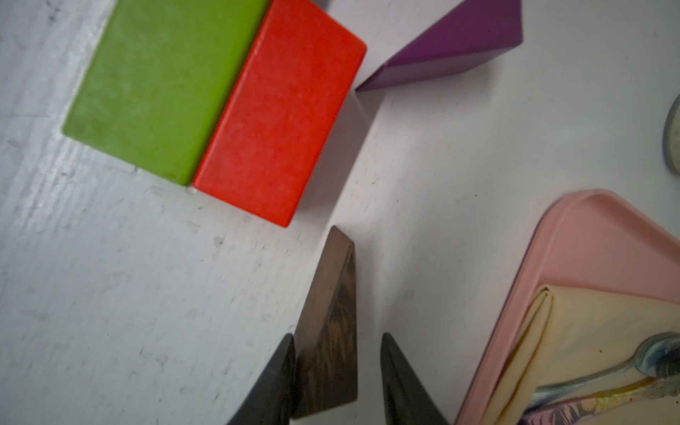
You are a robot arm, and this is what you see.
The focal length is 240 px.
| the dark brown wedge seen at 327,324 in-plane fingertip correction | 0 cm to the left, then 2 cm up |
